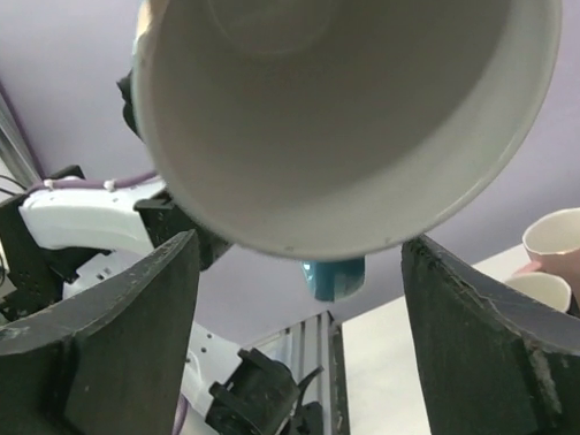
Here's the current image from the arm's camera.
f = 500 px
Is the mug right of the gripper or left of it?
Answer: right
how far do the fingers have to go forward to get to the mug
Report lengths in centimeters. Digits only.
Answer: 4.3
